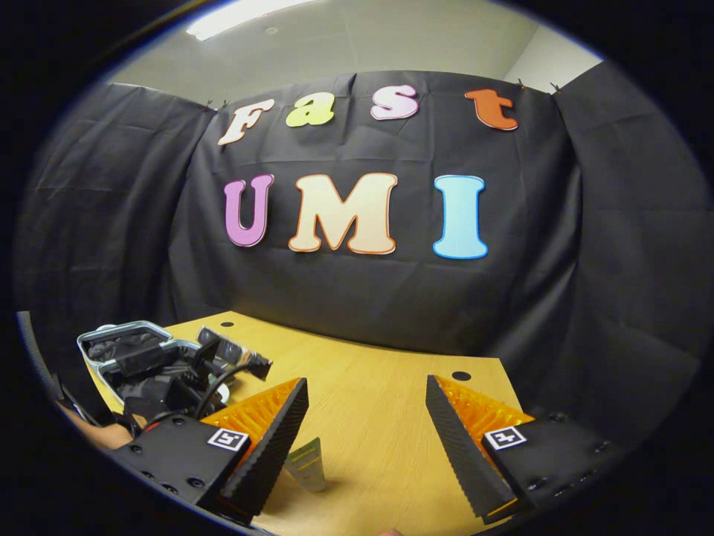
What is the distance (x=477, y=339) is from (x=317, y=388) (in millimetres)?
546

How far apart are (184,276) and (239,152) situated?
755 millimetres

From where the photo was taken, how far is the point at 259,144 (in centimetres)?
87.3

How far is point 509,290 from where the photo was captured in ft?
2.15

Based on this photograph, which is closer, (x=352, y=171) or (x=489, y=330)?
(x=489, y=330)

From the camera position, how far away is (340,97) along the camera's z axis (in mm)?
788

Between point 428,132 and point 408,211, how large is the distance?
0.36 m

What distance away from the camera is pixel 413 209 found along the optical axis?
2.388ft

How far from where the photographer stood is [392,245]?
0.75 m

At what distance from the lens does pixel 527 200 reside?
2.021ft

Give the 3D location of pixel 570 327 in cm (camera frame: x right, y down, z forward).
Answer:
(76.3, 24.0, 57.1)

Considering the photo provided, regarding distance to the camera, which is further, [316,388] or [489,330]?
[489,330]

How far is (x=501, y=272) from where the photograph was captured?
2.156ft

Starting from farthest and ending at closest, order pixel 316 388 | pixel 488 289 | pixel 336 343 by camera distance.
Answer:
pixel 336 343, pixel 488 289, pixel 316 388

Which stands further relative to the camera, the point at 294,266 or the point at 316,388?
the point at 294,266

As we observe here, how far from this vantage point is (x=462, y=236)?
2.251 feet

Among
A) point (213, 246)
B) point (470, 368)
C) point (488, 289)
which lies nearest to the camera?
point (470, 368)

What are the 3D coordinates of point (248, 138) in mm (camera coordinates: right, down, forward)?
(-526, -695, 894)

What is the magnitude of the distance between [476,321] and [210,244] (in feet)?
3.73

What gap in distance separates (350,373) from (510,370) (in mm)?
599

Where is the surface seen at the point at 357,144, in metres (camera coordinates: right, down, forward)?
(-0.005, -0.516, 0.770)

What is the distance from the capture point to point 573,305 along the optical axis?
1.872 feet

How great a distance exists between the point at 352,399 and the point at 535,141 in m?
1.11
